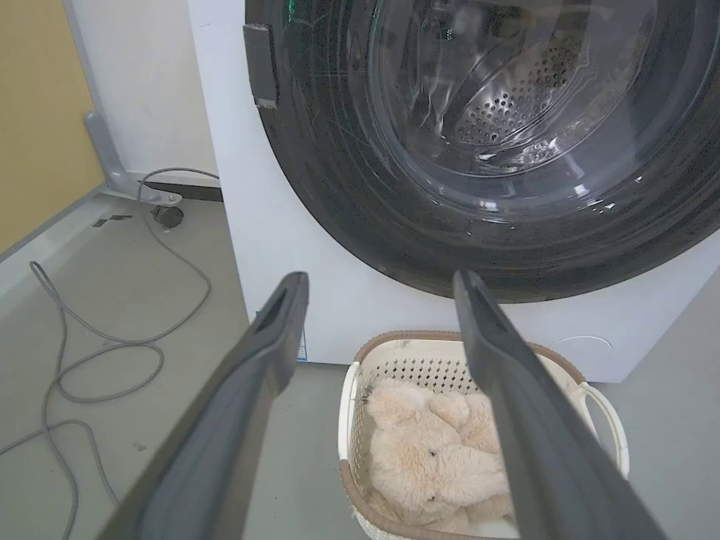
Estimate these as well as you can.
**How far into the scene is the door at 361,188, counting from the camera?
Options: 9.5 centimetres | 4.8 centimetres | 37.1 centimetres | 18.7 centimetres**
37.1 centimetres

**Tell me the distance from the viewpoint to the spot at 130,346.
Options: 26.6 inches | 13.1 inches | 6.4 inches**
26.6 inches

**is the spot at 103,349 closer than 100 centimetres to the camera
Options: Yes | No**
Yes

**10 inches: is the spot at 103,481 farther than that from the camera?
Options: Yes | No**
Yes

